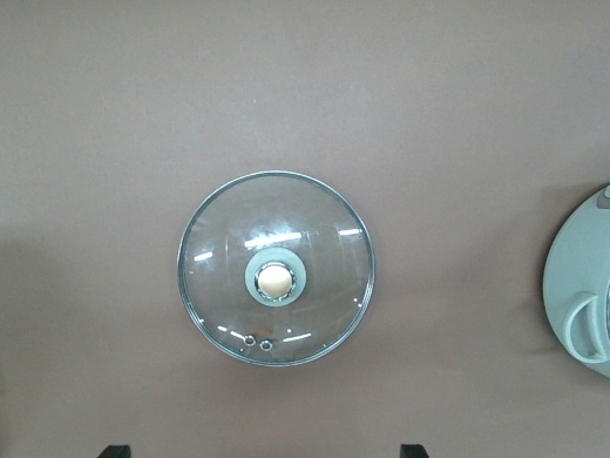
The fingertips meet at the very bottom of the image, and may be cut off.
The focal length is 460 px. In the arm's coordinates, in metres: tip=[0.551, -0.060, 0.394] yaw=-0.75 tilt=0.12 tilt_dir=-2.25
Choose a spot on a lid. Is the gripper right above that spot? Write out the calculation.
Lid: at (277, 263)
Going straight down, the gripper lands at: (284, 273)
Error right in the picture ≈ -0.007 m
Error up in the picture ≈ 0.009 m
Picture right, in the arm's axes = (cos(yaw), sin(yaw)) = (cos(-0.75), sin(-0.75)) = (0.732, -0.682)
Picture up, in the arm's axes = (-sin(yaw), cos(yaw)) = (0.682, 0.732)
Move = error right × picture right + error up × picture up = -0.007 × (0.732, -0.682) + 0.009 × (0.682, 0.732) = (0.001, 0.011) m
Target = tip + move = (0.551, -0.060) + (0.001, 0.011) = (0.552, -0.049) m
Length of the move = √(0.001² + 0.011²) = 0.011 m
Lined up (within 0.02 m)? 0.011 < 0.02, so yes
